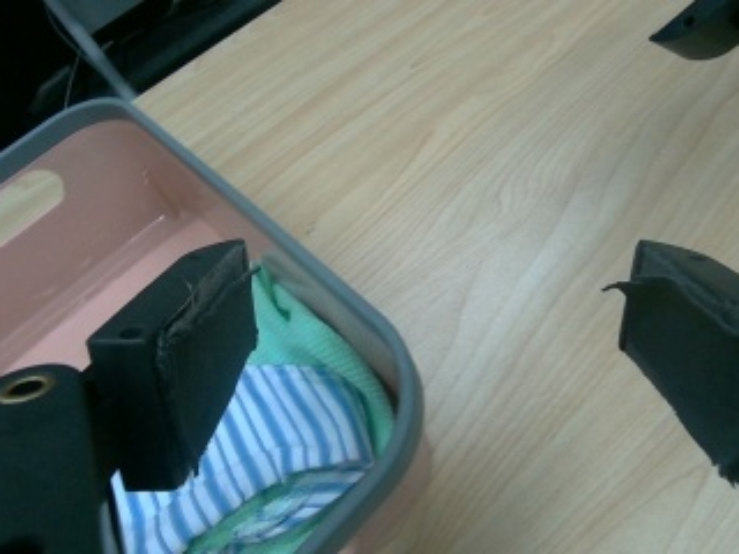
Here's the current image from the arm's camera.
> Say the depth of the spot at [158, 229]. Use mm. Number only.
340
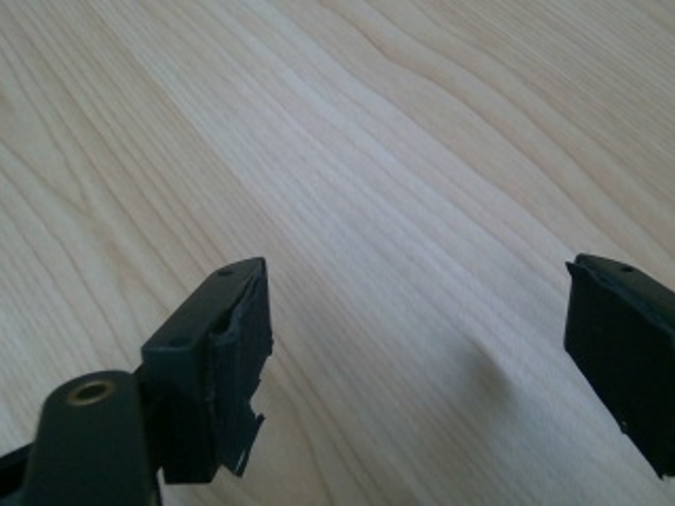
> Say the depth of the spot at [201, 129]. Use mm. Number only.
145
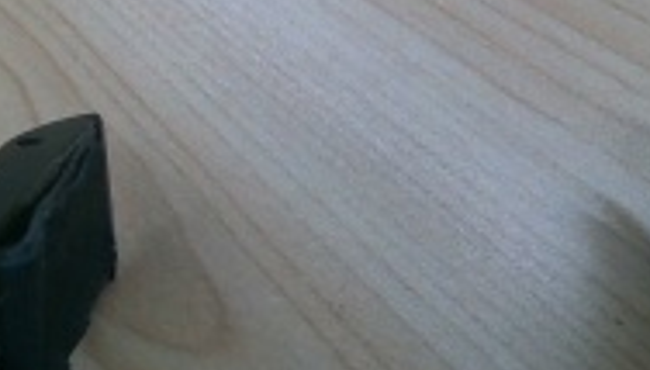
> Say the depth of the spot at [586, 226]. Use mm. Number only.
109
